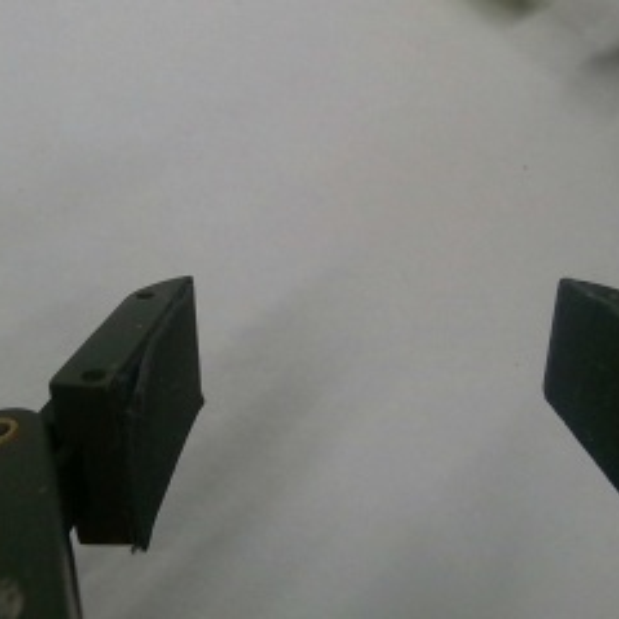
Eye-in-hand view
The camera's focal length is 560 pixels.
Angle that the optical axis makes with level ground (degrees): 57
